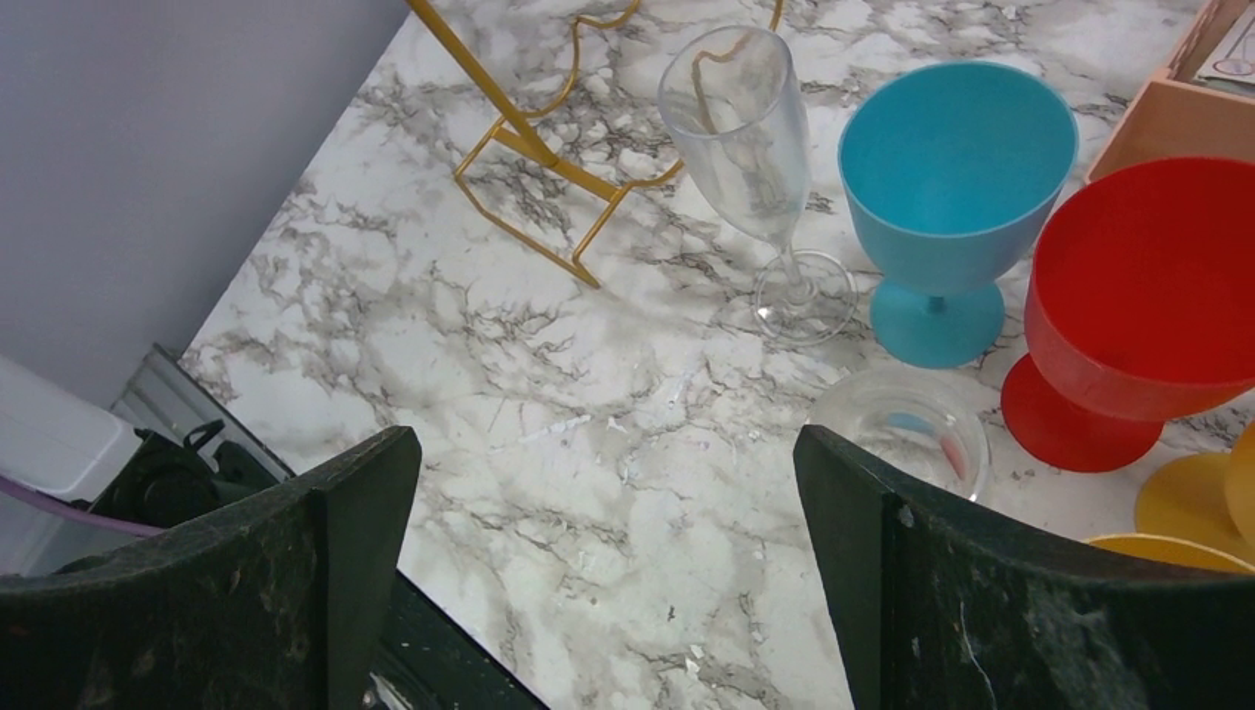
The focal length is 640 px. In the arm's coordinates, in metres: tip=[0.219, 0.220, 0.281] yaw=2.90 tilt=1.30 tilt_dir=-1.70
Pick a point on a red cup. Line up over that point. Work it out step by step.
Red cup: at (1138, 309)
Where the gripper would land: (794, 556)
Gap right in the image ≈ 0.168 m
Gap up in the image ≈ 0.082 m
Image right, in the arm's axes = (cos(yaw), sin(yaw)) = (cos(2.90), sin(2.90)) = (-0.971, 0.239)
Image up, in the arm's axes = (-sin(yaw), cos(yaw)) = (-0.239, -0.971)
Move = gap right × image right + gap up × image up = 0.168 × (-0.971, 0.239) + 0.082 × (-0.239, -0.971) = (-0.183, -0.039) m
Goal = tip + move = (0.219, 0.220) + (-0.183, -0.039) = (0.036, 0.181) m
Distance to move = √((-0.183)² + (-0.039)²) = 0.187 m
Lined up already (within 0.02 m)? 0.187 ≥ 0.02, so no
